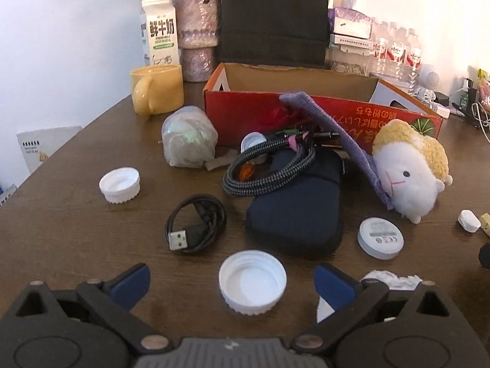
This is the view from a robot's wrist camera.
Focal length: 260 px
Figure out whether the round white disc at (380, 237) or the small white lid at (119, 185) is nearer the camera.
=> the round white disc
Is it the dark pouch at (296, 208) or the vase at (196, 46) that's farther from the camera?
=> the vase
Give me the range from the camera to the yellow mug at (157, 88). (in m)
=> 0.403 m
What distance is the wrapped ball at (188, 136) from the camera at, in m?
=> 0.249 m
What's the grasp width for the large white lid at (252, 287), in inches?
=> 1.6 in
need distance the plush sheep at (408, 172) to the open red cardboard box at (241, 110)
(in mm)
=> 193 mm
